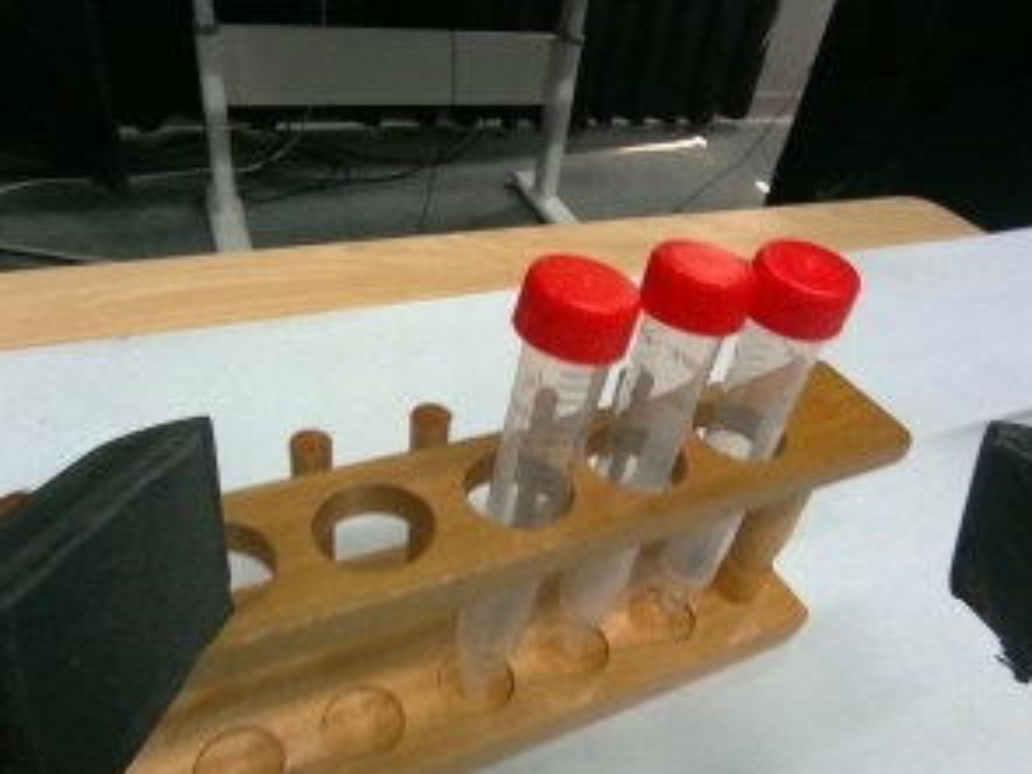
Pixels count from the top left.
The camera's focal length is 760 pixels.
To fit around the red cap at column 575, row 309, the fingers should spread 19 millimetres.
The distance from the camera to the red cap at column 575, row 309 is 125 millimetres.
